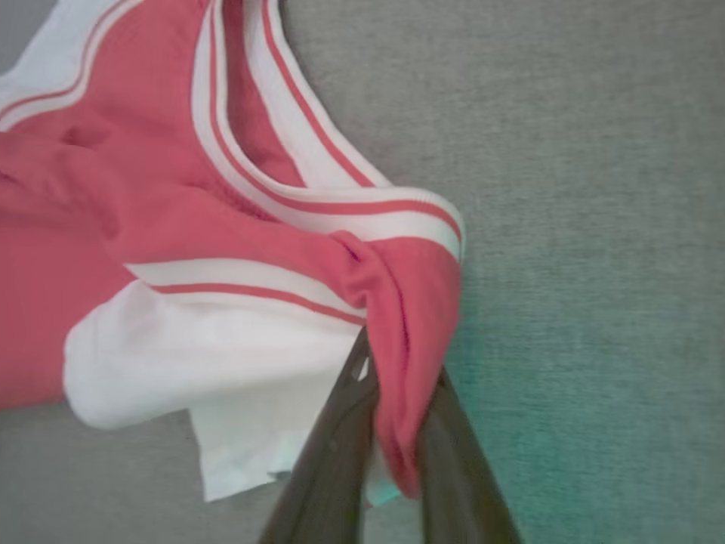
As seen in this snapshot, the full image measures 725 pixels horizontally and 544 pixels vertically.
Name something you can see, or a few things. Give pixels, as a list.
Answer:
- red cloth (402,332)

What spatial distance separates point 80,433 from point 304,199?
0.176 m

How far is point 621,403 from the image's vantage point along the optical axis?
0.344 feet

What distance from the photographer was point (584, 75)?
0.121 metres

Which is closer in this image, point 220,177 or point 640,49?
point 640,49

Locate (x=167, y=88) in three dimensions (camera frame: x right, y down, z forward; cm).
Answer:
(-8.8, -8.3, 17.9)

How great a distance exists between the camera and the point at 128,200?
0.503ft

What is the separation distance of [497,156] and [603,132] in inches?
1.30

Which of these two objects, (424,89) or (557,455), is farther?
(424,89)

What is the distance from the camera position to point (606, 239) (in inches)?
4.39

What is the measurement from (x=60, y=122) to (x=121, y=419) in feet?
0.528

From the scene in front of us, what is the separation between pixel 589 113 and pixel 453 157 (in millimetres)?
45

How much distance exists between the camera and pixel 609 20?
0.121 m

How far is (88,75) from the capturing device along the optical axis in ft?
0.680

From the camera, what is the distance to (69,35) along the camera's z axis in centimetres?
22.4

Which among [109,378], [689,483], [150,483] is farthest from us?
[150,483]

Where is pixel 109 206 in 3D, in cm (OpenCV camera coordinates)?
(-10.3, -2.6, 16.0)

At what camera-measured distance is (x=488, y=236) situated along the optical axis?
12.5cm
